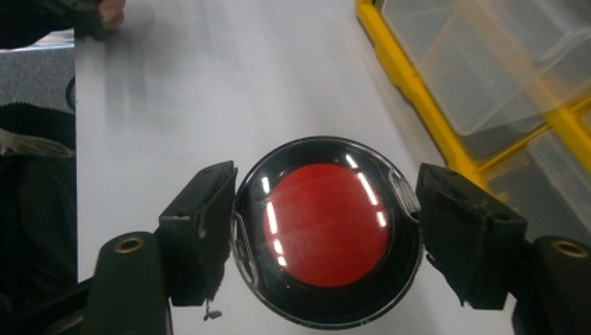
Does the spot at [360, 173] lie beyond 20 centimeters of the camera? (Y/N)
N
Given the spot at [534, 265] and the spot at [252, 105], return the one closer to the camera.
the spot at [534, 265]
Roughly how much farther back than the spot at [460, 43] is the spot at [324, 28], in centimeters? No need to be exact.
12 centimeters
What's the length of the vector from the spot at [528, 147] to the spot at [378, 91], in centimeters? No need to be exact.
16 centimeters
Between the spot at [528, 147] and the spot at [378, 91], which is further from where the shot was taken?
the spot at [378, 91]
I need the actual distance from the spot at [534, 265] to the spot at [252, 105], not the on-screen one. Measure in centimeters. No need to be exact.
29 centimeters
